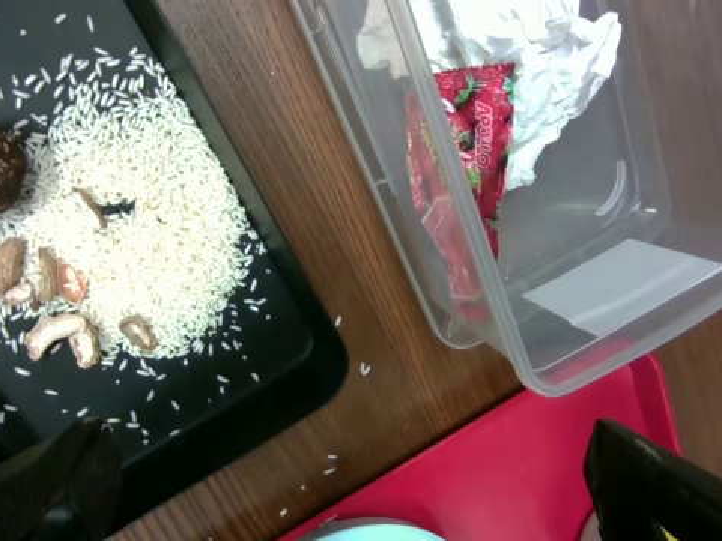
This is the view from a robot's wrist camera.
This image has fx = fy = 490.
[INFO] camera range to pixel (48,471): 75mm
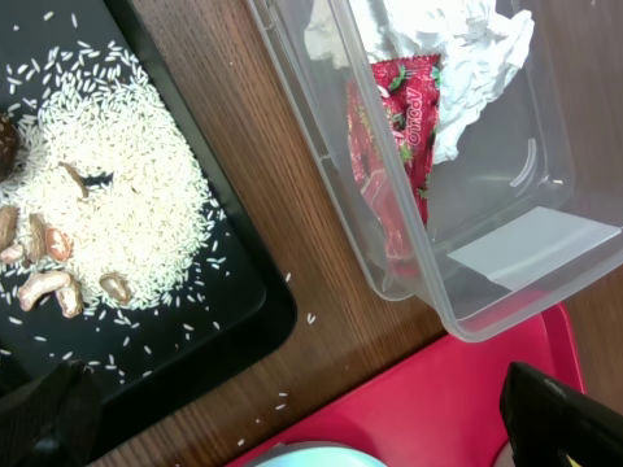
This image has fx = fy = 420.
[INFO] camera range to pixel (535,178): 333mm
